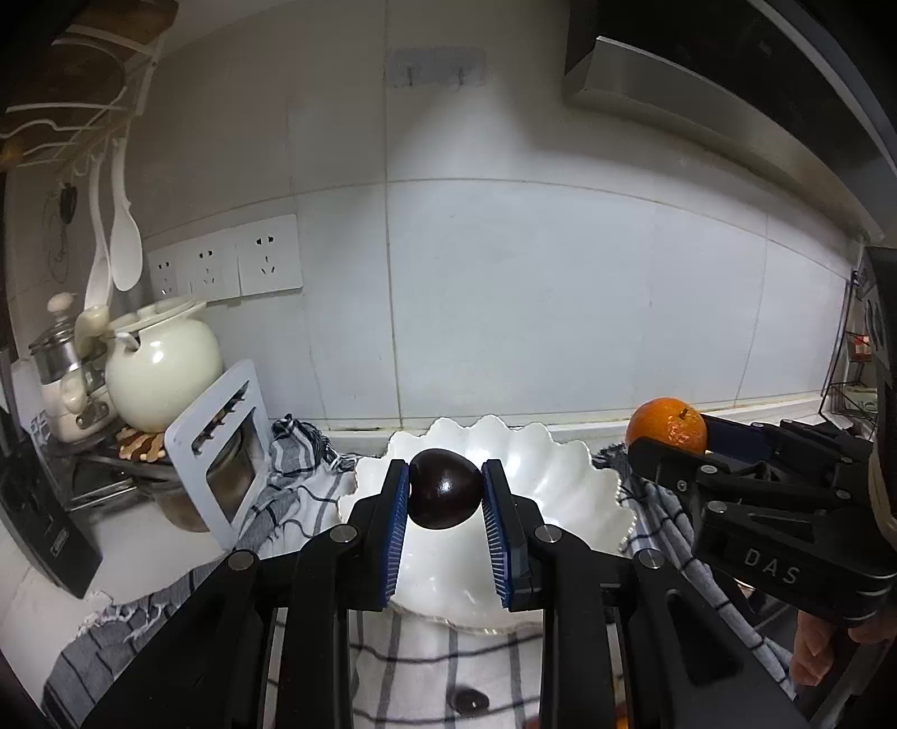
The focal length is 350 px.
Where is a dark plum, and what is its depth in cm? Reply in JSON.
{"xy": [444, 488], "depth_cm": 11.1}
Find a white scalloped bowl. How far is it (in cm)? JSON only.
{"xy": [567, 482], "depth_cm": 37.7}
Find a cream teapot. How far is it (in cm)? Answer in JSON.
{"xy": [163, 365], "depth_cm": 26.3}
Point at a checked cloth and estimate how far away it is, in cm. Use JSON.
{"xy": [425, 661], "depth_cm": 21.5}
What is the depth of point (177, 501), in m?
0.290
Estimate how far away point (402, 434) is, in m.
0.402
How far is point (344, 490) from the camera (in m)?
0.414
